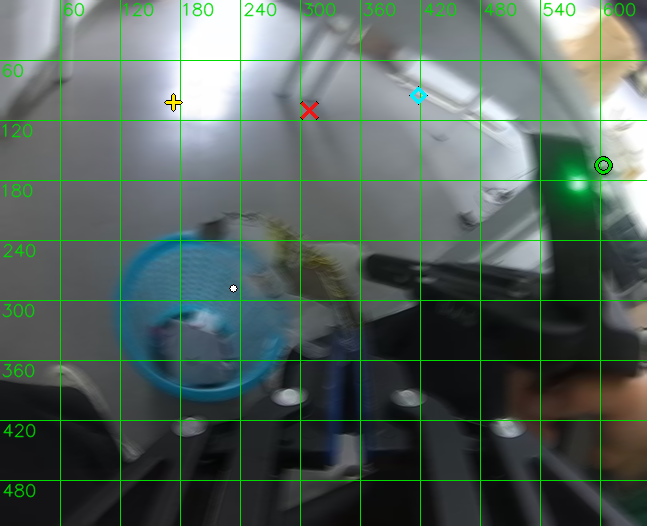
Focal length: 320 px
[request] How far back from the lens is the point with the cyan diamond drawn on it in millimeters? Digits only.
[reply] 2265
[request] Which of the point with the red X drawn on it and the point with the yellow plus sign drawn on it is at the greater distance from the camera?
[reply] point with the red X drawn on it
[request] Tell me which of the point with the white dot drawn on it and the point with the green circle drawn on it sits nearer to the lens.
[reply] point with the green circle drawn on it
